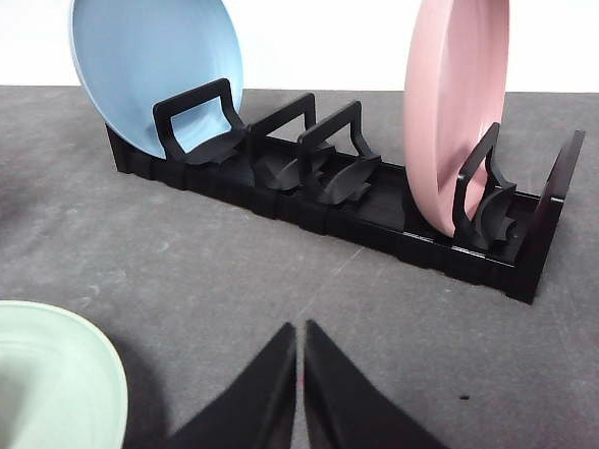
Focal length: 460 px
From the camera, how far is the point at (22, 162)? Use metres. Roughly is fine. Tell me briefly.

0.50m.

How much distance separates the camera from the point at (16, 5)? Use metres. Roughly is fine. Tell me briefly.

It's roughly 0.69m from the lens.

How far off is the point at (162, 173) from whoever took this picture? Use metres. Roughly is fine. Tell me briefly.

Its depth is about 0.45m.

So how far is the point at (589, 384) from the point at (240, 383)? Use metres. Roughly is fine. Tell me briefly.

Straight line: 0.24m.

